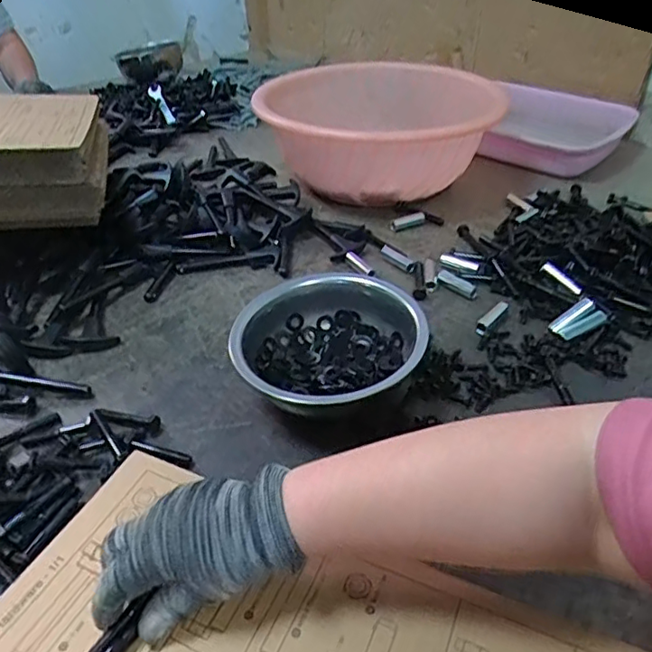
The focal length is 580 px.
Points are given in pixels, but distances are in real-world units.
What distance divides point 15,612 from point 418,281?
511 millimetres

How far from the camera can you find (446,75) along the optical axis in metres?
0.929

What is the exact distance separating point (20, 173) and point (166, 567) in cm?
51.0

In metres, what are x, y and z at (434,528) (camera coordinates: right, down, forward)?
(0.058, 0.107, 0.306)

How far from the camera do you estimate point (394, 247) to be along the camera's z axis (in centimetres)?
75.4

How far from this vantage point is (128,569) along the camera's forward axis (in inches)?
12.80

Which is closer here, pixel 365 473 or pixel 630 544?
pixel 630 544

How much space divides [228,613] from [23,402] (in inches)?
12.26

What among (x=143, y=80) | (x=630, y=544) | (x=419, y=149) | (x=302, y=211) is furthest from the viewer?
(x=143, y=80)

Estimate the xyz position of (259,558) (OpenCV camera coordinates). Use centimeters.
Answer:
(-3.8, 13.2, 32.9)

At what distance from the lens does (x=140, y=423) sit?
52.0cm

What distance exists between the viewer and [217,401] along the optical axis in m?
0.553

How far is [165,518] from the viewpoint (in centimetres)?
33.5

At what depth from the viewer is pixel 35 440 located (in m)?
0.506

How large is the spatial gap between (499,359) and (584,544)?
12.23 inches

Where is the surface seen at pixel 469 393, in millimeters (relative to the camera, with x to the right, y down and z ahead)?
(134, 63, 541)

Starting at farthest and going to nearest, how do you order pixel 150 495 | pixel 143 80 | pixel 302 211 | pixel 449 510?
pixel 143 80 > pixel 302 211 > pixel 150 495 > pixel 449 510

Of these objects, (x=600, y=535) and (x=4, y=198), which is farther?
(x=4, y=198)

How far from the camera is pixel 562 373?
22.21 inches

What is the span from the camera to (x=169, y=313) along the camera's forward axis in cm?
66.8

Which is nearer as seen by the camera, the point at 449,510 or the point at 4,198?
the point at 449,510

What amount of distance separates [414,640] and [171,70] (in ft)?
4.783

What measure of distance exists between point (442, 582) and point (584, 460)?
0.144m
